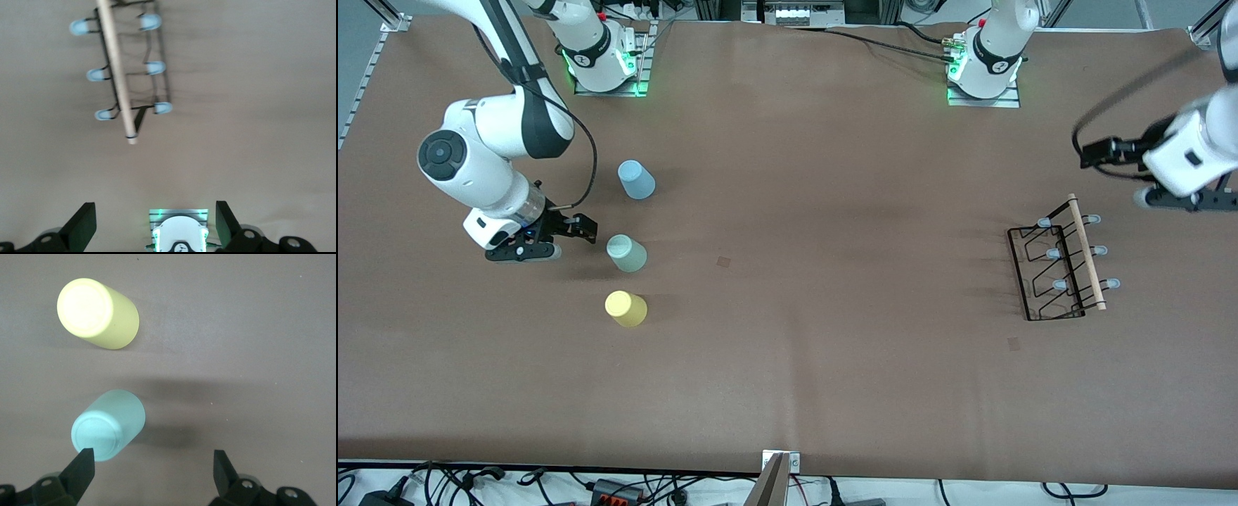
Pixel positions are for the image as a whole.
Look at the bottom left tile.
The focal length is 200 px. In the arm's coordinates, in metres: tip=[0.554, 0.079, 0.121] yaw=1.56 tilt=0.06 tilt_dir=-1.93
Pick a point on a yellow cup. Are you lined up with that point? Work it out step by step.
Yellow cup: at (98, 313)
Spot straight below the gripper: (166, 414)
Gap right in the image ≈ -0.058 m
Gap up in the image ≈ 0.122 m
Image right, in the arm's axes = (cos(yaw), sin(yaw)) = (cos(1.56), sin(1.56)) = (0.011, 1.000)
Image up, in the arm's axes = (-sin(yaw), cos(yaw)) = (-1.000, 0.011)
Move = gap right × image right + gap up × image up = -0.058 × (0.011, 1.000) + 0.122 × (-1.000, 0.011) = (-0.123, -0.057) m
Goal = tip + move = (0.554, 0.079) + (-0.123, -0.057) = (0.431, 0.022) m
Length of the move = √((-0.123)² + (-0.057)²) = 0.136 m
Lined up (within 0.02 m)? 0.136 ≥ 0.02, so no
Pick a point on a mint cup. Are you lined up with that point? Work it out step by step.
Mint cup: at (108, 432)
Spot straight below the gripper: (166, 414)
Gap right in the image ≈ -0.053 m
Gap up in the image ≈ 0.003 m
Image right, in the arm's axes = (cos(yaw), sin(yaw)) = (cos(1.56), sin(1.56)) = (0.011, 1.000)
Image up, in the arm's axes = (-sin(yaw), cos(yaw)) = (-1.000, 0.011)
Move = gap right × image right + gap up × image up = -0.053 × (0.011, 1.000) + 0.003 × (-1.000, 0.011) = (-0.004, -0.053) m
Goal = tip + move = (0.554, 0.079) + (-0.004, -0.053) = (0.550, 0.026) m
Length of the move = √((-0.004)² + (-0.053)²) = 0.053 m
Lined up (within 0.02 m)? 0.053 ≥ 0.02, so no
